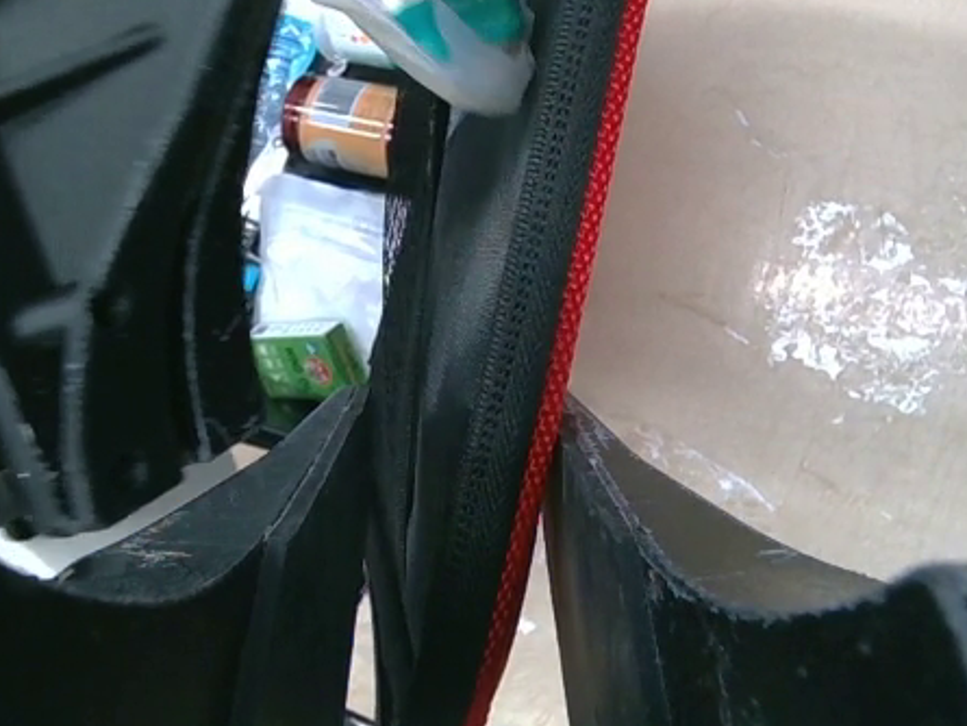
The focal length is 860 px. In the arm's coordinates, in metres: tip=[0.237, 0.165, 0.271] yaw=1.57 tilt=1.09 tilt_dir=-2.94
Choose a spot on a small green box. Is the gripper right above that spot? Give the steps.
Small green box: pixel (307, 359)
Spot straight below the gripper: (450, 405)
Offset right in the image: about -0.151 m
Offset up in the image: about 0.033 m
Image right, in the arm's axes = (cos(yaw), sin(yaw)) = (cos(1.57), sin(1.57)) = (0.001, 1.000)
Image up, in the arm's axes = (-sin(yaw), cos(yaw)) = (-1.000, 0.001)
Move = offset right * image right + offset up * image up = -0.151 * (0.001, 1.000) + 0.033 * (-1.000, 0.001) = (-0.033, -0.151) m
Goal = tip + move = (0.237, 0.165) + (-0.033, -0.151) = (0.204, 0.014) m
Distance to move = sqrt((-0.033)^2 + (-0.151)^2) = 0.155 m
Lined up (within 0.02 m)? 0.155 >= 0.02, so no
